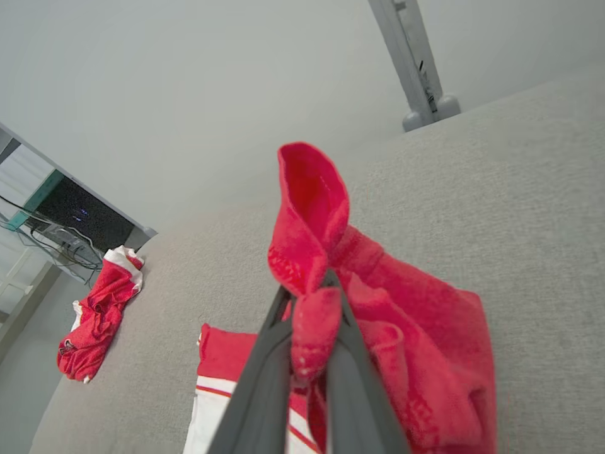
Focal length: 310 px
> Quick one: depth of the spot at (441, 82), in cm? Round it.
61 centimetres
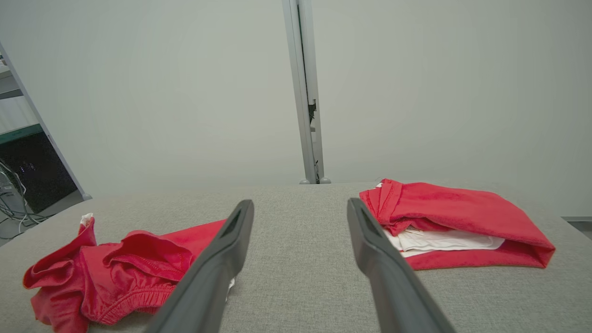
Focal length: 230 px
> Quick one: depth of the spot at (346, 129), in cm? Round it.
73 centimetres
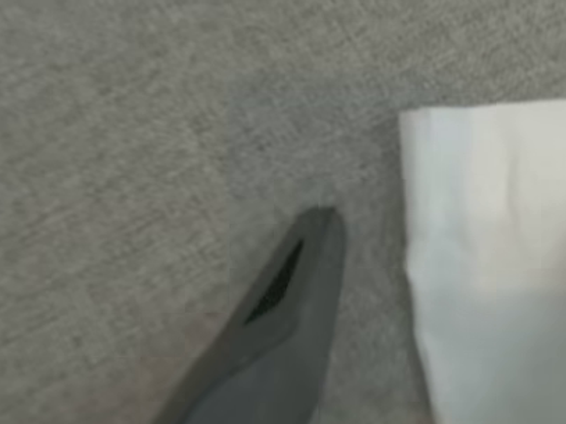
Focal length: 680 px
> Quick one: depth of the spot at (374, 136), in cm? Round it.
11 centimetres
